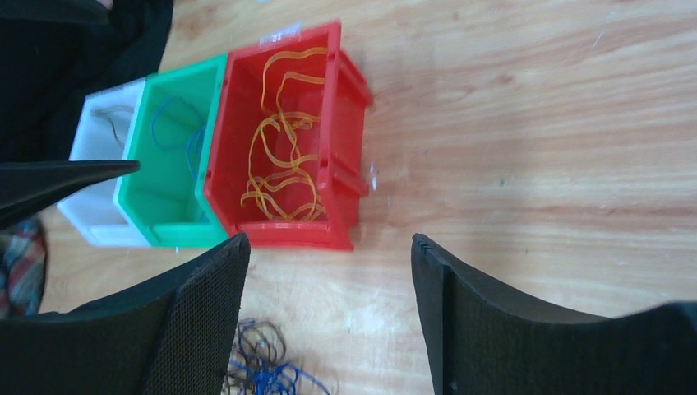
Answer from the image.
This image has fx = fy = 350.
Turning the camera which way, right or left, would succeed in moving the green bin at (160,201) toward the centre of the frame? left
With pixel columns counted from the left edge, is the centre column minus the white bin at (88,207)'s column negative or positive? positive
